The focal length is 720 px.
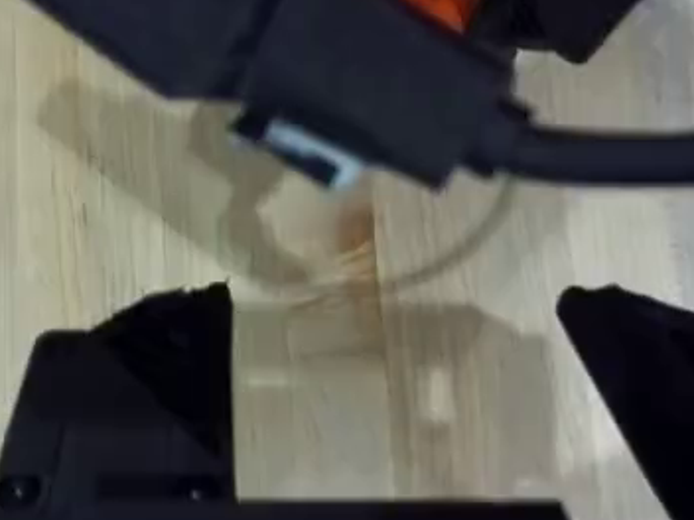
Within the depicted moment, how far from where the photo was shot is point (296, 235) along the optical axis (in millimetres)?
357

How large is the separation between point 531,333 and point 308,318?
0.105 m

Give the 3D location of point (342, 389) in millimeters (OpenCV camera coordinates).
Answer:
(-3, 62, 350)

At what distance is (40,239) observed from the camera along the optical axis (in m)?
0.350

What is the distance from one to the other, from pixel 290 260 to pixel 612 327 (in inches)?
7.51

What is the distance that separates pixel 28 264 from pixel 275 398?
0.469 feet

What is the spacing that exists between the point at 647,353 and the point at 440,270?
181 mm

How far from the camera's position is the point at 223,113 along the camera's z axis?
0.362 metres

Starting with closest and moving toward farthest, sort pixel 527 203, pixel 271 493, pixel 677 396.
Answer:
pixel 677 396, pixel 271 493, pixel 527 203

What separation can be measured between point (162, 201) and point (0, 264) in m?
0.090

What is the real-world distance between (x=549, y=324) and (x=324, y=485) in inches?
5.15

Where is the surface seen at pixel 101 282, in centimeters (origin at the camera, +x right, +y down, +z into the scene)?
(-12.4, 1.2, 34.9)

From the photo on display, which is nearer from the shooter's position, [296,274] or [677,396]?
[677,396]

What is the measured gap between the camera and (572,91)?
37.3 cm

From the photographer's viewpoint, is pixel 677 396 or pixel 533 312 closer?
pixel 677 396

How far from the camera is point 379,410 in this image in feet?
1.147

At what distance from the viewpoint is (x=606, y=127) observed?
1.220 ft

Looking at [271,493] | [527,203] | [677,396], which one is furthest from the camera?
[527,203]

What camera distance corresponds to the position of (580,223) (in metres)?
0.365

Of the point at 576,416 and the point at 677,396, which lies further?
the point at 576,416

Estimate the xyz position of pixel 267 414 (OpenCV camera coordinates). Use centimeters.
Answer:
(-3.9, 7.5, 34.6)

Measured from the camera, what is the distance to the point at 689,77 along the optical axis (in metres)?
0.377

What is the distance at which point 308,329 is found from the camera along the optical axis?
35.2 cm
